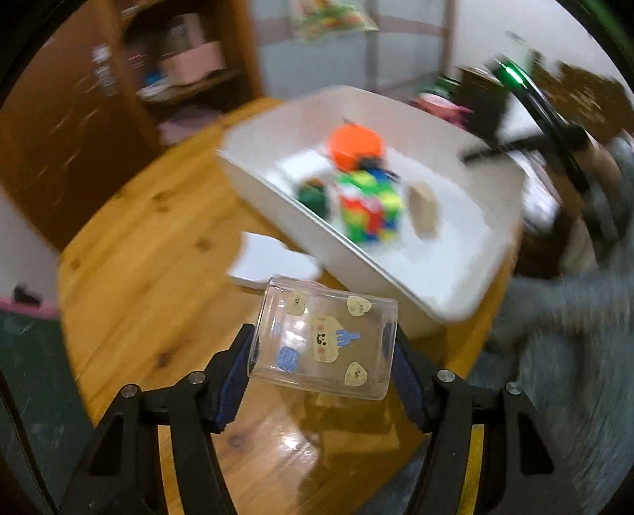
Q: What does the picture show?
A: A black gripper holds a clear, decorated plastic container above a wooden table, near a white bin with a colorful cube and other small items, while a person in fuzzy grey clothing holds another device at the right.
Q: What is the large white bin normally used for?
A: Storing or holding items
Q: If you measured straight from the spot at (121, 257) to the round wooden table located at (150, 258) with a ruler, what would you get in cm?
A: 7 cm
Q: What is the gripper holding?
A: A clear plastic container with cartoon stickers or prints
